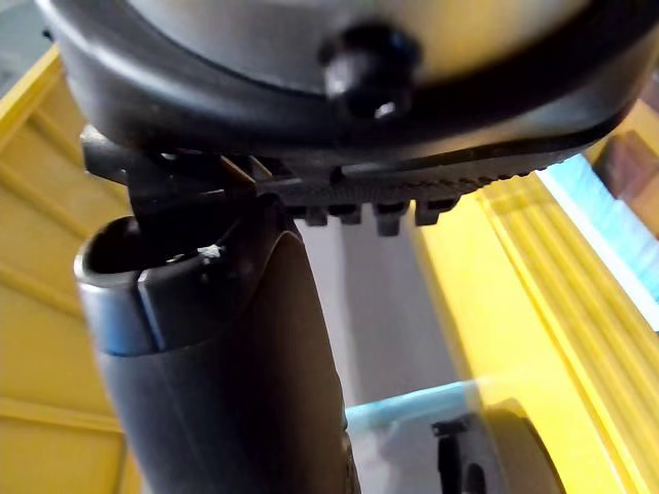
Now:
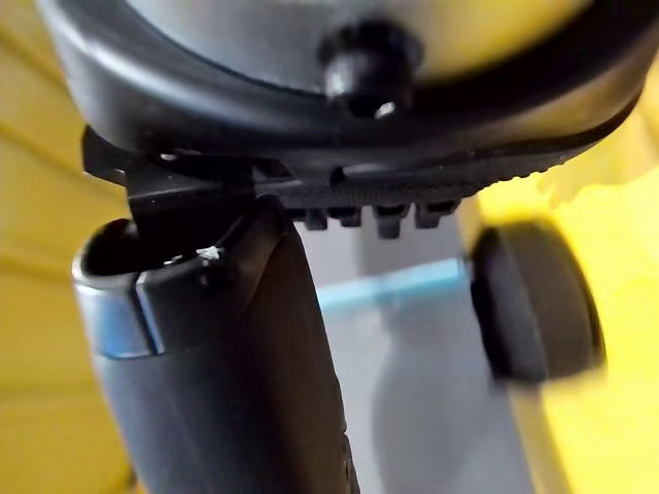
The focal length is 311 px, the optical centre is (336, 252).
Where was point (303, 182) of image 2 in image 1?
on the gripper
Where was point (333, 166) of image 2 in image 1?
on the gripper
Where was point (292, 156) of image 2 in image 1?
on the gripper
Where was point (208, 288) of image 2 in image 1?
on the gripper
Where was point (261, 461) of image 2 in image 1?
on the gripper
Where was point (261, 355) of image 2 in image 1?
on the gripper
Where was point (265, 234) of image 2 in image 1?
on the gripper
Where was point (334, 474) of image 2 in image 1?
on the gripper
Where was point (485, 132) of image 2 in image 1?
on the gripper
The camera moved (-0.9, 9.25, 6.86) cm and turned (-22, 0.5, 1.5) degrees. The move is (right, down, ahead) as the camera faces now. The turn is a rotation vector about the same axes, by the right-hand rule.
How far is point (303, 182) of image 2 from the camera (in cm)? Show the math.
Same point in image 1: it moves with the camera, so can't triangulate
Depth ~ 7.5 cm
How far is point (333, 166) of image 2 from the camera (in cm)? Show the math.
Same point in image 1: it moves with the camera, so can't triangulate
Depth ~ 6.7 cm
